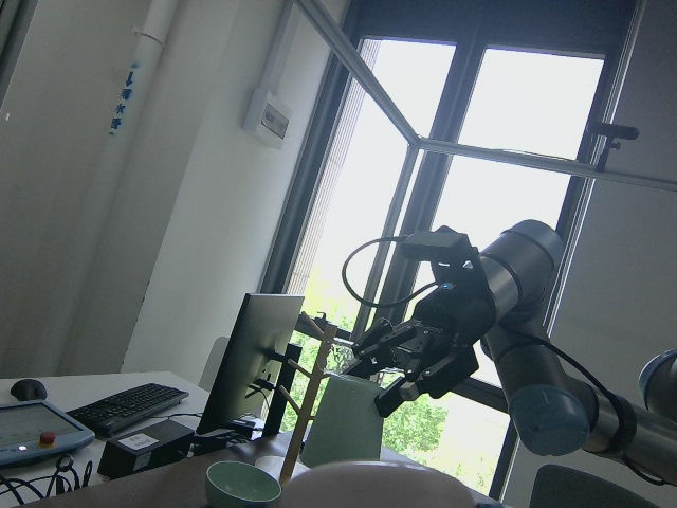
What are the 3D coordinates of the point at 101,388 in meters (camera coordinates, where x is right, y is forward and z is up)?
(-0.707, 1.461, -0.392)

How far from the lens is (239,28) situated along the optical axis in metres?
2.464

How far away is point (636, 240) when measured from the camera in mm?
2110

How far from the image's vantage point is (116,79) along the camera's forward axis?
256.7 centimetres

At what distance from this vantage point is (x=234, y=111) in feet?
8.466

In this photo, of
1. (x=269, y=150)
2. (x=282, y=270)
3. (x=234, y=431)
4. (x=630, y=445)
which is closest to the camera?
(x=630, y=445)

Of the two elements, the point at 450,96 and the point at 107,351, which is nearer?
the point at 107,351

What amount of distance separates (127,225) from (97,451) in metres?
1.562

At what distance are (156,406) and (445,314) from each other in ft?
3.729

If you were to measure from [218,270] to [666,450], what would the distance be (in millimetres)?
2501

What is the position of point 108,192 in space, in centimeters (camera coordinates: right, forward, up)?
(-114.8, 245.0, 32.3)

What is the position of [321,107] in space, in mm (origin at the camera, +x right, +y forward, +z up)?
(-119, 3258, 990)

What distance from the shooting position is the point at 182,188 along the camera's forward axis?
239.3cm

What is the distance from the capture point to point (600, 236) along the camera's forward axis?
2174 millimetres

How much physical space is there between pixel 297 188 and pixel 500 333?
107.67 inches

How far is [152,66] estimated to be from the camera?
2465mm

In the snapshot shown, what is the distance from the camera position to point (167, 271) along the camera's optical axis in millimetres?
2438

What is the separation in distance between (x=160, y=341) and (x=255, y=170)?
1087mm

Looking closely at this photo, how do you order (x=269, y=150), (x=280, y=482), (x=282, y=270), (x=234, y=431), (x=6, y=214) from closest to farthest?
(x=280, y=482) → (x=234, y=431) → (x=6, y=214) → (x=269, y=150) → (x=282, y=270)

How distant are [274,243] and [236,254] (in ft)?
1.260

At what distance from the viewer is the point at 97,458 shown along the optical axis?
1055 millimetres

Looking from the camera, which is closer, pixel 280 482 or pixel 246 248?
pixel 280 482

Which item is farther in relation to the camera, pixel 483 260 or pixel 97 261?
pixel 97 261
